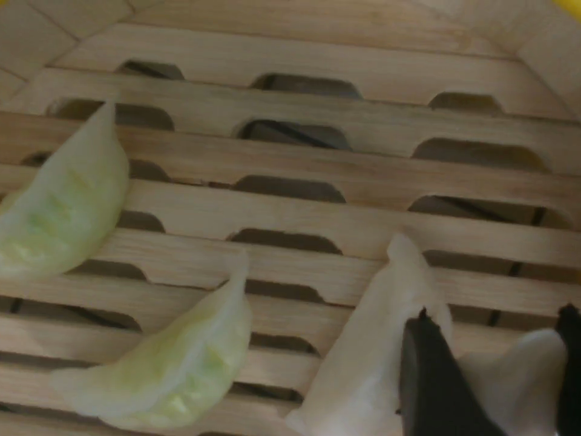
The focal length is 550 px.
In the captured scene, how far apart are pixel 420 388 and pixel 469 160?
0.082 metres

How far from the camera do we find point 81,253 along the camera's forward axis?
0.145m

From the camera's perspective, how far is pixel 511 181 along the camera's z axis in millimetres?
148

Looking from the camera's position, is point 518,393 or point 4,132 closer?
point 518,393

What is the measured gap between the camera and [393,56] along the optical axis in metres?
0.149

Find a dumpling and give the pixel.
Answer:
(513,375)

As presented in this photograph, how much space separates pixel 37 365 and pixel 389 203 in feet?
0.358

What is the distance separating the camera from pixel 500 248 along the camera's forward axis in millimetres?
146

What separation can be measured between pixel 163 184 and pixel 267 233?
0.032 m

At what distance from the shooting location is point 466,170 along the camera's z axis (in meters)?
0.150

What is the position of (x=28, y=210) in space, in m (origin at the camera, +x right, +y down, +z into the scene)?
(-0.064, -0.002, 0.134)

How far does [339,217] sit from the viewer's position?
0.152 metres

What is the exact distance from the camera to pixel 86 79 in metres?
0.153

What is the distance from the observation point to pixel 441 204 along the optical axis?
152 millimetres

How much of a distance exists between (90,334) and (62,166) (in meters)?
0.048

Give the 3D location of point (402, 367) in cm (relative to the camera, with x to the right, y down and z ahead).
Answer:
(2.4, 3.3, 12.0)
